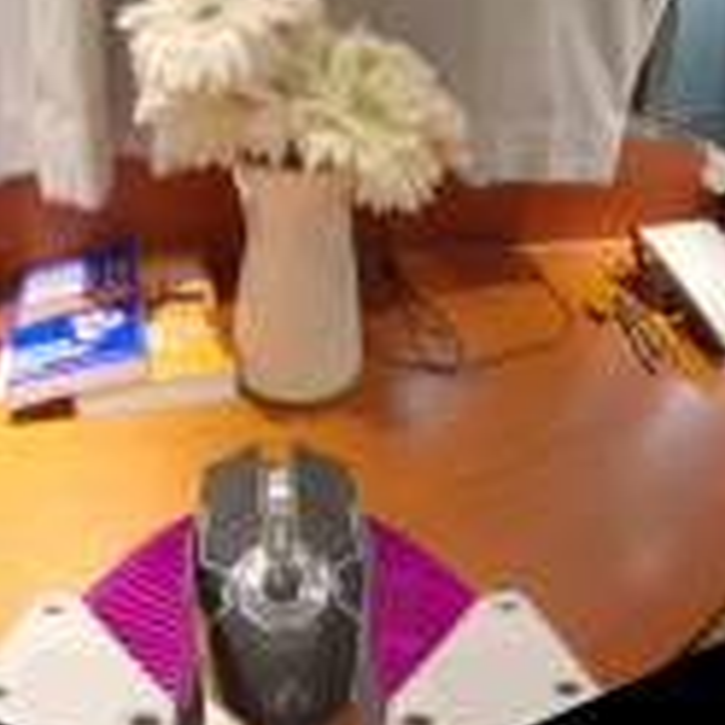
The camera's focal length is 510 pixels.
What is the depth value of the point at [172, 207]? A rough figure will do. 54 cm
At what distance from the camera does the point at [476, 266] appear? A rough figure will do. 72 cm
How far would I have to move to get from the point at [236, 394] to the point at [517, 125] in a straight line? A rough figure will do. 39 cm
